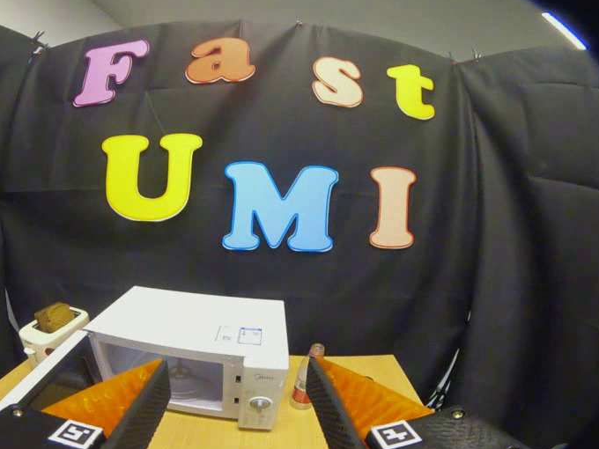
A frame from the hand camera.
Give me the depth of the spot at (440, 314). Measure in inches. The camera sees the spot at (440, 314) at a depth of 34.4 in.
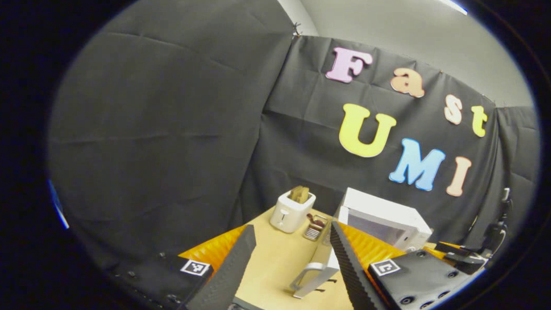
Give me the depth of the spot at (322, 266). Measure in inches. The camera sees the spot at (322, 266) at a depth of 10.8 in.
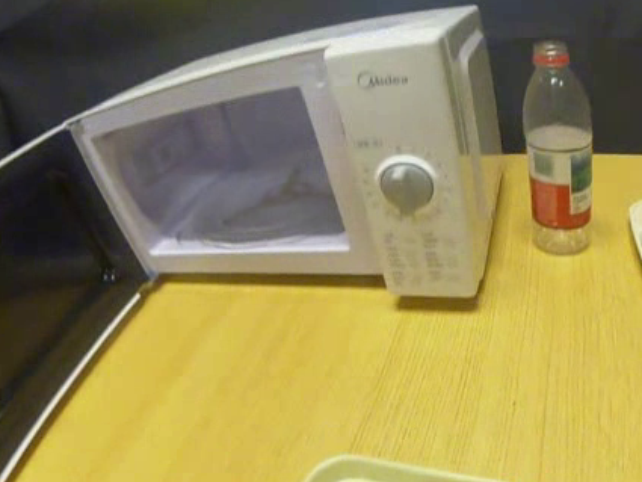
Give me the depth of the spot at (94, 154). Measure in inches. The camera sees the spot at (94, 154) at a depth of 19.0 in.
